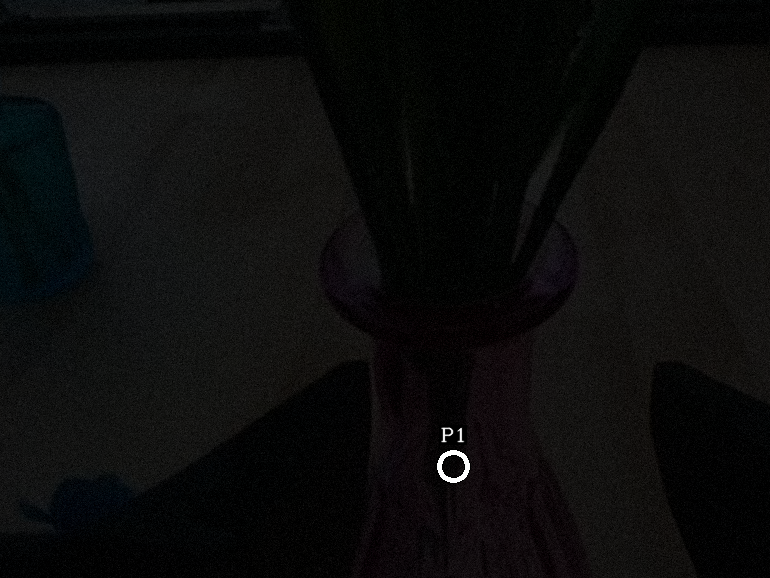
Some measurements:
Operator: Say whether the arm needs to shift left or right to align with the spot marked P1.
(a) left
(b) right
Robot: a
